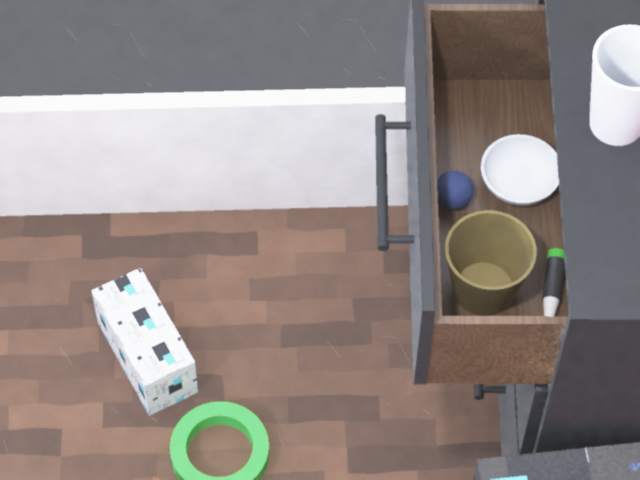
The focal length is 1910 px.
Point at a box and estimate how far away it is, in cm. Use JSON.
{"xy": [145, 341], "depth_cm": 214.7}
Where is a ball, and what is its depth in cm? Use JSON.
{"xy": [454, 190], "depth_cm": 190.1}
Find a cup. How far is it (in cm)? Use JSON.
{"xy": [488, 260], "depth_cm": 189.4}
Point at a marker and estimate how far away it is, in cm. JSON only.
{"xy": [553, 281], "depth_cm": 187.1}
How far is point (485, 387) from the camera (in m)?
2.110
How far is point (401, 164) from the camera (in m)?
2.255
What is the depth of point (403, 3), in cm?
324.4
